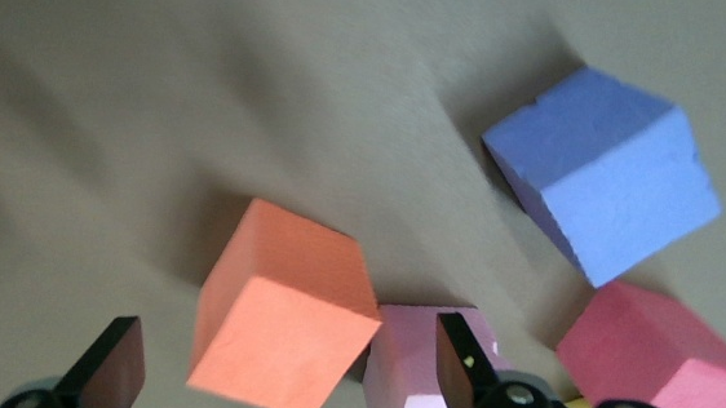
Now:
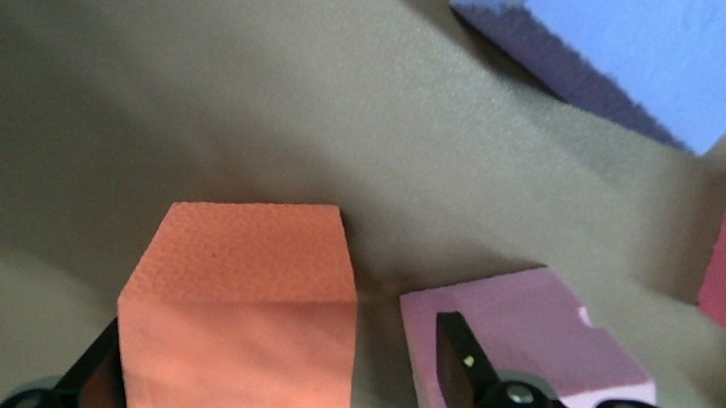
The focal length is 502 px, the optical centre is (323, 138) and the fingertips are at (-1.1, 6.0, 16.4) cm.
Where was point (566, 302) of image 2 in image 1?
[487, 337]
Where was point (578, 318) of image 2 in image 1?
[491, 349]
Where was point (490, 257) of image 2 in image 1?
[444, 294]
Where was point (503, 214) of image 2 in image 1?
[462, 269]
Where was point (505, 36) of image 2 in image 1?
[514, 181]
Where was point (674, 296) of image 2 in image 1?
[544, 343]
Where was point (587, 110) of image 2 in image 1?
[539, 228]
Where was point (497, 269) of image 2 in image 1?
[447, 302]
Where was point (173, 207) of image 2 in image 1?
[255, 201]
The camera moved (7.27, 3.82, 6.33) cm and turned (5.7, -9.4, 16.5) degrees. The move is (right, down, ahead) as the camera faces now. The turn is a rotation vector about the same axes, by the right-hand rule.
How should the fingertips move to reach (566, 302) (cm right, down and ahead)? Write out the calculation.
Match in image 1: (487, 337)
Lens distortion: small
With the camera's turn undone = (487, 337) rotated by (-5.7, 9.4, -16.5) degrees = (659, 341)
Parallax in x = 659 − 566 = 93 px
Pixels from centre = 659 − 323 = 336 px
Depth = (focal length × move right − pixels from centre × move ahead) / parallax = (502 × 7.27 − 336 × 6.33) / 93 = (3649.54 − 2126.88) / 93 = 1522.66 / 93 = 16.4 cm
Right of the camera = (x − centre x) × depth / focal length = (566 − 323) × 16.4 / 502 = 7.9 cm
Down from the camera = (y − centre y) × depth / focal length = (302 − 138) × 16.4 / 502 = 5.4 cm
Offset = (right, down, depth) − fingertips = (7.9, 5.4, 16.4) − (-1.1, 6.0, 16.4) = (9.0, -0.6, 0.0) cm
Between the fingers? no
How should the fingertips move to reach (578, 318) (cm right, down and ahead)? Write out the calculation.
Match in image 1: (491, 349)
Lens distortion: small
With the camera's turn undone = (491, 349) rotated by (-5.7, 9.4, -16.5) degrees = (668, 353)
Parallax in x = 668 − 578 = 90 px
Pixels from centre = 668 − 323 = 345 px
Depth = (focal length × move right − pixels from centre × move ahead) / parallax = (502 × 7.27 − 345 × 6.33) / 90 = (3649.54 − 2183.85) / 90 = 1465.69 / 90 = 16.3 cm
Right of the camera = (x − centre x) × depth / focal length = (578 − 323) × 16.3 / 502 = 8.3 cm
Down from the camera = (y − centre y) × depth / focal length = (318 − 138) × 16.3 / 502 = 5.8 cm
Offset = (right, down, depth) − fingertips = (8.3, 5.8, 16.3) − (-1.1, 6.0, 16.4) = (9.4, -0.2, -0.1) cm
Between the fingers? no
